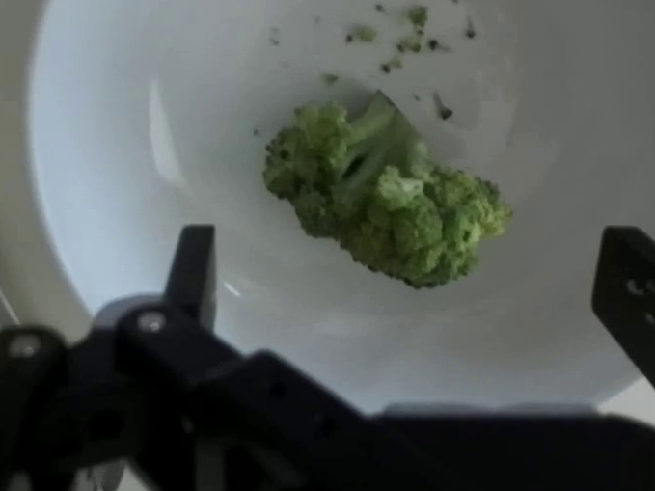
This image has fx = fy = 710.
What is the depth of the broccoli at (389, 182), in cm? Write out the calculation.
Actual size ≈ 3.7 cm
Opposite edges: (339, 245), (423, 141)
Size in the image = √((423 - 339)² + (245 - 141)²) = 134 px
Depth = focal length × actual size / size in the image = 710 × 3.7 / 134 = 19.6 cm
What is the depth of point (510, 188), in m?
0.220
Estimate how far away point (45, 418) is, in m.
0.095
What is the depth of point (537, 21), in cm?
19.7
